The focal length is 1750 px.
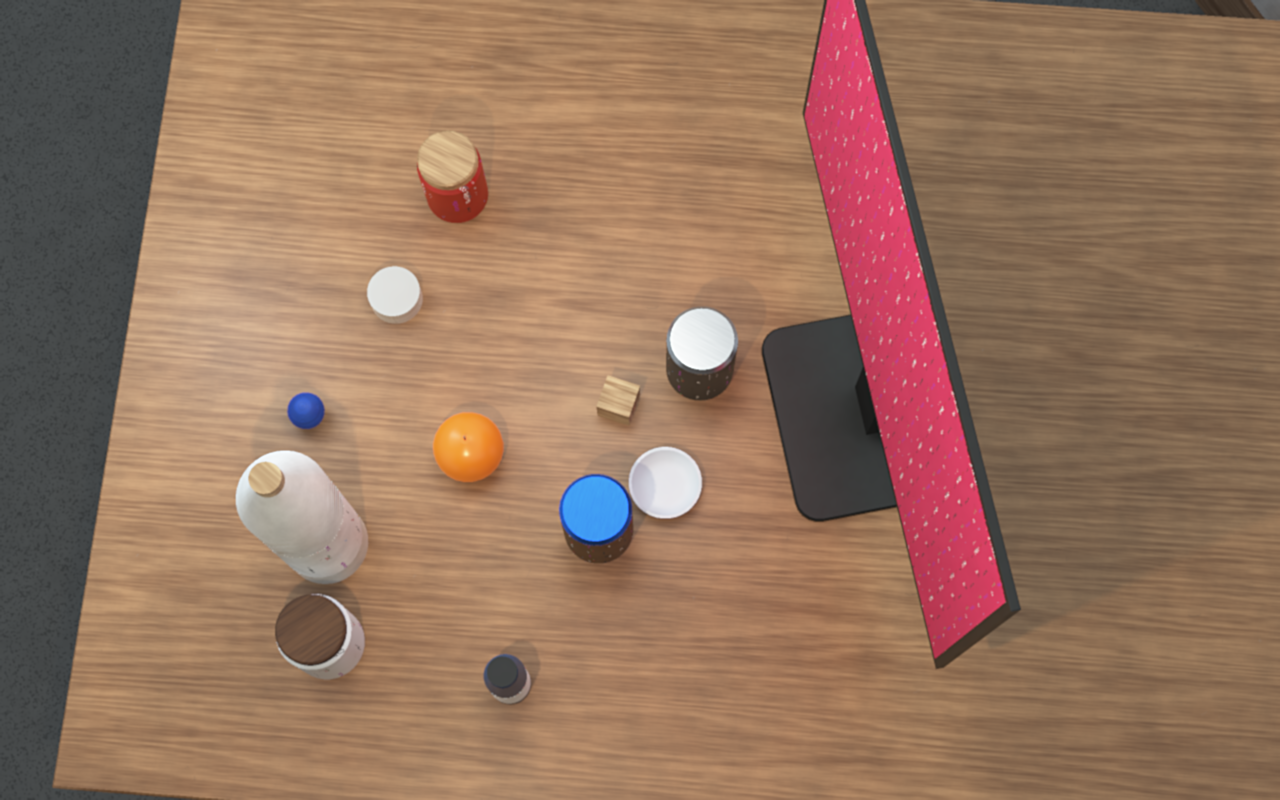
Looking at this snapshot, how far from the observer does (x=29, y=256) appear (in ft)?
9.515

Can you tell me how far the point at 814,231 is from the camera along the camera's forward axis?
195.4cm

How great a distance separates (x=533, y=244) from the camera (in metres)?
1.953

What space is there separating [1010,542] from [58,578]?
62.78 inches

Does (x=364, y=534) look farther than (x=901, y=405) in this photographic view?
Yes

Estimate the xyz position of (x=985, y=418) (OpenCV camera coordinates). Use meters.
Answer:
(0.375, 0.020, 1.895)

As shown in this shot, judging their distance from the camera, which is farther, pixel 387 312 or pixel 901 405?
pixel 387 312

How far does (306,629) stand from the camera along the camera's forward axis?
5.670 feet

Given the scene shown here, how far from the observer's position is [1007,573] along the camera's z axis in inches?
52.62

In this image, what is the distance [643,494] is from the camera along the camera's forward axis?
6.133ft

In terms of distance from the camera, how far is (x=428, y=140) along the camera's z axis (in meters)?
1.870

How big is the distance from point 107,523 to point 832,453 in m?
0.781

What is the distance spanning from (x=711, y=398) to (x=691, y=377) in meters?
0.086

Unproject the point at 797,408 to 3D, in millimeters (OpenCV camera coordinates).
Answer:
(170, 9, 1889)

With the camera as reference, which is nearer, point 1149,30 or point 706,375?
point 706,375

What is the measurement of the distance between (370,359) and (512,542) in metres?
0.260

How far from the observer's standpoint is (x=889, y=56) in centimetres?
201.1
